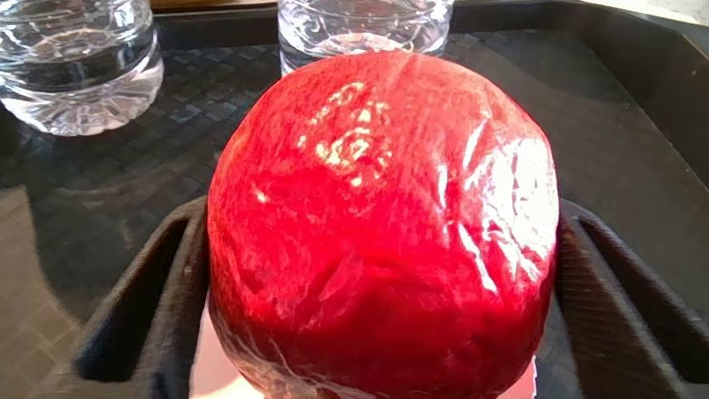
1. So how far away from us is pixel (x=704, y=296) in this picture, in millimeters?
191 mm
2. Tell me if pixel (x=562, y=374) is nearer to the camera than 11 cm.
no
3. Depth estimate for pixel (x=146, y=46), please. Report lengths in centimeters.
22.4 cm
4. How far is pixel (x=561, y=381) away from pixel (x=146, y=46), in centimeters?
19.5 cm
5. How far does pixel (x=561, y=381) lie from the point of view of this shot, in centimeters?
16.4 cm
